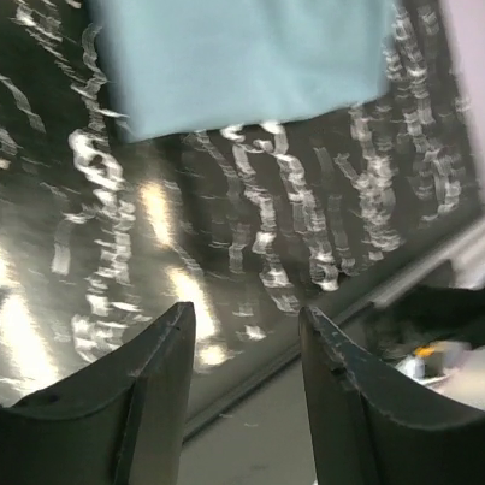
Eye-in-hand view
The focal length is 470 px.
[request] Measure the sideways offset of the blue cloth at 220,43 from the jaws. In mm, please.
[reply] Left by 24 millimeters.
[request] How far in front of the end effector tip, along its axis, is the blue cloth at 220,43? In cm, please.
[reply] About 25.5 centimeters.
